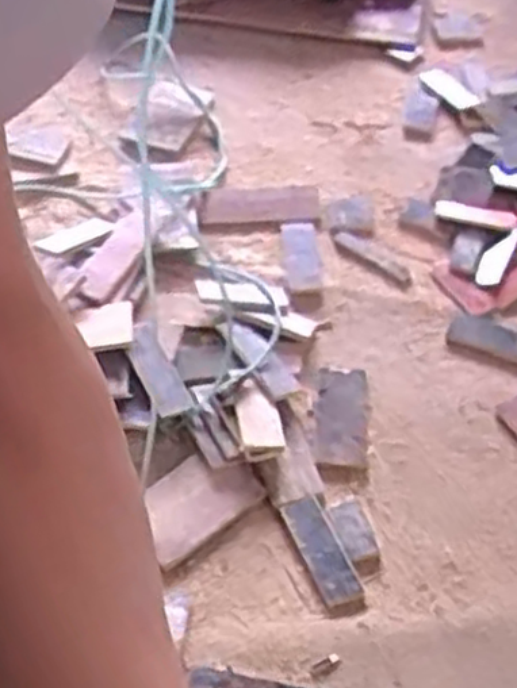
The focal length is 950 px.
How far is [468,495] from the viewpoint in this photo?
155.3 cm

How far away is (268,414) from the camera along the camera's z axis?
1621mm

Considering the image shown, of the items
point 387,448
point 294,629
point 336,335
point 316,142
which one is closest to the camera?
point 294,629

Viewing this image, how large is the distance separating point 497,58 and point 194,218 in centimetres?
76.9

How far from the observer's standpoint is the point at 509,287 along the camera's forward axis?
1.790 meters

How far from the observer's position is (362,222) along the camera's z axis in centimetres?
189.8

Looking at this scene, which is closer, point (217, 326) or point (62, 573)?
point (62, 573)

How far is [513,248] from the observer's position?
1.775 metres

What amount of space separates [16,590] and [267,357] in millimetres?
1385

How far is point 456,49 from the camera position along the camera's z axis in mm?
2076

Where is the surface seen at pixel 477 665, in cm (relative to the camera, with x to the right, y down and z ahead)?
(32.7, 47.9, 137.0)

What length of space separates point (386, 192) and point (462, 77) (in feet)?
1.027

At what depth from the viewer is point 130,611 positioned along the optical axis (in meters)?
0.300

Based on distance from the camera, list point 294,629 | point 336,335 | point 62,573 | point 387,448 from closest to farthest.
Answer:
point 62,573
point 294,629
point 387,448
point 336,335

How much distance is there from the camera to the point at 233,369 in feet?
5.482

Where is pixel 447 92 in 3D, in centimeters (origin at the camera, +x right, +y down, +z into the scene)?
(38.5, -50.5, 204.2)

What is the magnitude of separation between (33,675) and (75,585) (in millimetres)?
31

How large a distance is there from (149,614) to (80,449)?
0.059 meters

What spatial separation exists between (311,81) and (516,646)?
1276 millimetres

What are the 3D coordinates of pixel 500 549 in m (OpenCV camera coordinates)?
(0.386, 0.327, 1.490)

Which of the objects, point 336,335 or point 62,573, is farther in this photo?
point 336,335

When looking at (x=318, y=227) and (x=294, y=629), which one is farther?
(x=318, y=227)

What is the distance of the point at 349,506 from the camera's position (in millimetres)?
1528
